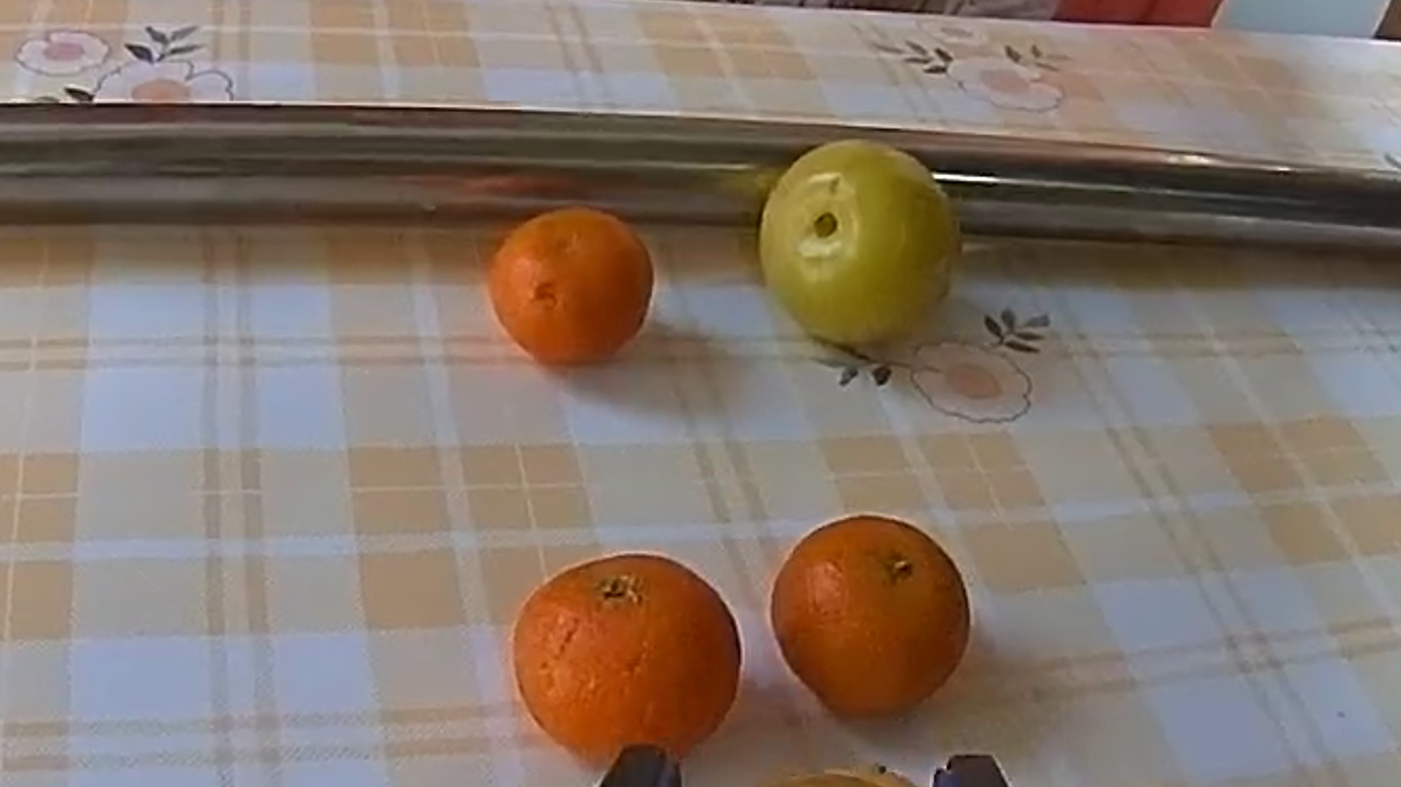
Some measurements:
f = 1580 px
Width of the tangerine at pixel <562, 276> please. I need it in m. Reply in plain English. That'd be about 0.037 m.
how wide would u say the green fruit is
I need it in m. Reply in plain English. Best guess: 0.047 m.
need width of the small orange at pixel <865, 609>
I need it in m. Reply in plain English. Around 0.036 m, I'd say.
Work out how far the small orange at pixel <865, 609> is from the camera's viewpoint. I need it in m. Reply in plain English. It's about 0.285 m away.
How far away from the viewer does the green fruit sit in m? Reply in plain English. Roughly 0.359 m from the viewpoint.
